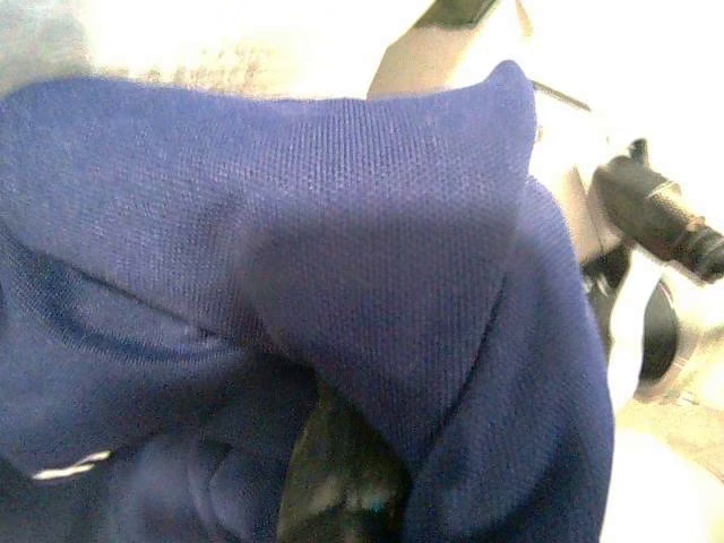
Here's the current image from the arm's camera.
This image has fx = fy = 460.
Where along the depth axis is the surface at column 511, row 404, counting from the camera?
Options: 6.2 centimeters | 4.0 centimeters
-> 6.2 centimeters
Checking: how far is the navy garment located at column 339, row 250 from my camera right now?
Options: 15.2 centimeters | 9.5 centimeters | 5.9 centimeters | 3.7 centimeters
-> 5.9 centimeters
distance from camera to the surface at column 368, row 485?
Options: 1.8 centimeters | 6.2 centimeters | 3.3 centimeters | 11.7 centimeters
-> 6.2 centimeters
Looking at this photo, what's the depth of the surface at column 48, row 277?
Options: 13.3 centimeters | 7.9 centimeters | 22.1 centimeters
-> 7.9 centimeters
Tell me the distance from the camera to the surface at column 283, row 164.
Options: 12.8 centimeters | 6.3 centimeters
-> 6.3 centimeters
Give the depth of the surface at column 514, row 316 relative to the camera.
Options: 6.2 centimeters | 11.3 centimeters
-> 6.2 centimeters
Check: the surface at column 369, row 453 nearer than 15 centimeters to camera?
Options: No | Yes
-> Yes
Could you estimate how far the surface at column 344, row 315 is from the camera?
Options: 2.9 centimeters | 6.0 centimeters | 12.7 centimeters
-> 6.0 centimeters
